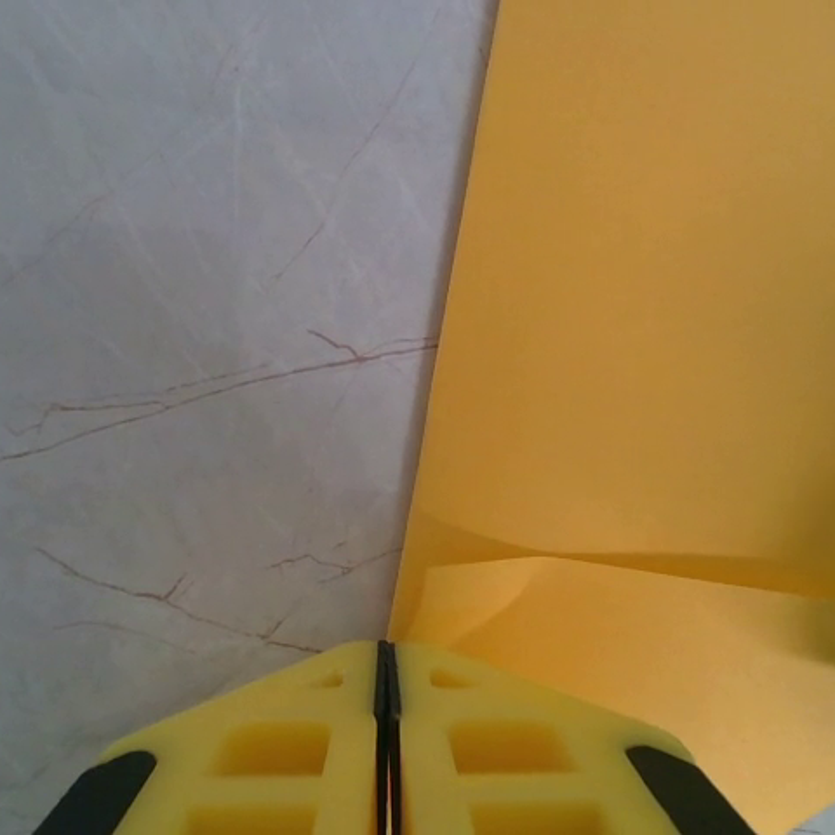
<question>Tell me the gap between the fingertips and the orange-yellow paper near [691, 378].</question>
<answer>about 66 mm</answer>
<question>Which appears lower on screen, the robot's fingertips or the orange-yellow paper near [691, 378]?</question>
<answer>the robot's fingertips</answer>
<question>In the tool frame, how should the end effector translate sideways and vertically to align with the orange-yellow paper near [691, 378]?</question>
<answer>right 49 mm, up 31 mm</answer>
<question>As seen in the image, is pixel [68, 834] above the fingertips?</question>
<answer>no</answer>
